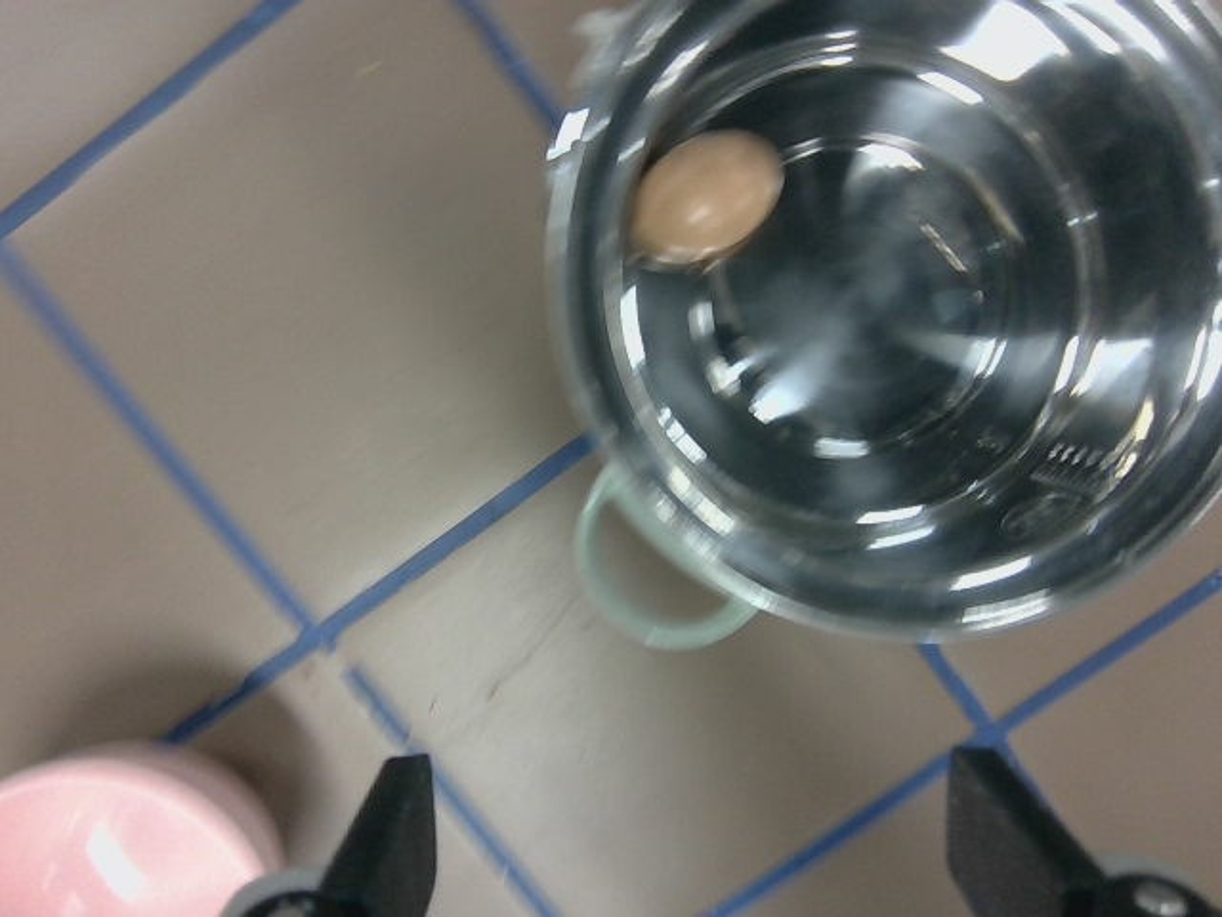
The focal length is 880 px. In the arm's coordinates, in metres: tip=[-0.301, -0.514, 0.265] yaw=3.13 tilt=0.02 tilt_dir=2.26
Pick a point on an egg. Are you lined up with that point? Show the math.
Egg: pixel (711, 191)
Spot straight below the gripper: (637, 515)
Offset right in the picture ~ 0.027 m
Offset up in the picture ~ 0.138 m
Picture right, in the arm's axes = (cos(yaw), sin(yaw)) = (cos(3.13), sin(3.13)) = (-1.000, 0.012)
Picture up, in the arm's axes = (-sin(yaw), cos(yaw)) = (-0.012, -1.000)
Move = offset right * picture right + offset up * picture up = 0.027 * (-1.000, 0.012) + 0.138 * (-0.012, -1.000) = (-0.029, -0.138) m
Goal = tip + move = (-0.301, -0.514) + (-0.029, -0.138) = (-0.330, -0.652) m
Length of the move = sqrt((-0.029)**2 + (-0.138)**2) = 0.141 m
Lined up (within 0.02 m)? 0.141 >= 0.02, so no
